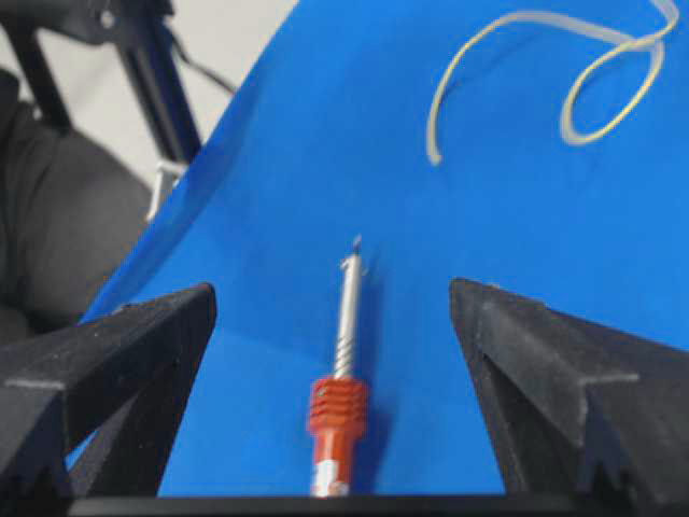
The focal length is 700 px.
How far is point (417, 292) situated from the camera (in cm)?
35.0

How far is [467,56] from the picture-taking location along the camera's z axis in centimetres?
45.4

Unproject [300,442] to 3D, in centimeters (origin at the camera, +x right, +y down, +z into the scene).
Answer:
(-1.7, 7.6, 30.8)

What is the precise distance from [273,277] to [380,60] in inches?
7.18

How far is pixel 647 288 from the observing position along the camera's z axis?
1.127ft

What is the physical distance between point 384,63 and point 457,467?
27.6 cm

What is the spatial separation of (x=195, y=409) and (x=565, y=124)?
0.865 feet

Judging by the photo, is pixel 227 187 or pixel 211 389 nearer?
pixel 211 389

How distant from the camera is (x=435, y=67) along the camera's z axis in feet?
1.478

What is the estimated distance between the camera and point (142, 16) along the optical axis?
0.358 m

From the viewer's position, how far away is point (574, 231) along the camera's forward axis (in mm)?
365

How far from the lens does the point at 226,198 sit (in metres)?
0.402

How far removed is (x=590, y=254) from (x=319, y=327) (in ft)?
0.469

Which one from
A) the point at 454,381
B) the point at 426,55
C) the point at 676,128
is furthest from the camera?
the point at 426,55

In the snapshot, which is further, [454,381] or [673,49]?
[673,49]

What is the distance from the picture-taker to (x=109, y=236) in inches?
23.69

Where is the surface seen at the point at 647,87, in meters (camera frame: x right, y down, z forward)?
(0.185, -0.109, 0.421)

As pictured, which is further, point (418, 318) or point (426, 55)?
point (426, 55)

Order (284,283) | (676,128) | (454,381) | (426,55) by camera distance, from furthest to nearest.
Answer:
(426,55)
(676,128)
(284,283)
(454,381)

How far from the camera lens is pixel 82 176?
0.612m

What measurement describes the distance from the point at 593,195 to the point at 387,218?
4.42 inches

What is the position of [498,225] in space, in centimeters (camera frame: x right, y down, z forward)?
(8.4, -2.3, 37.1)

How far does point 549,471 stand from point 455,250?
25.0cm
